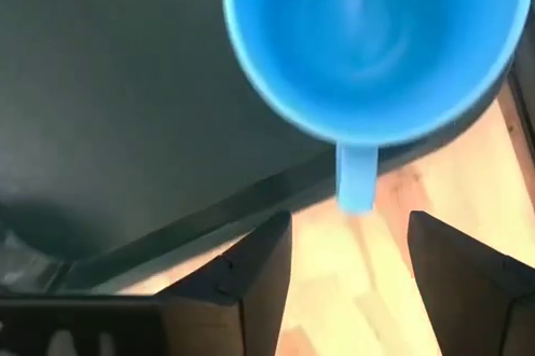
Starting at the camera, which would the arm touch after the longer straight move, the blue mug seen at <374, 46> or the handle seen at <355, 156>? Answer: the blue mug
If the image were rotated a full 360 degrees, which side would the blue mug seen at <374, 46> be on, right or left? Answer: right
If depth is the z coordinate along the optical axis, pointing away from the lens, is the depth of the blue mug seen at <374, 46> higher than that of the handle seen at <355, 156>? Answer: yes
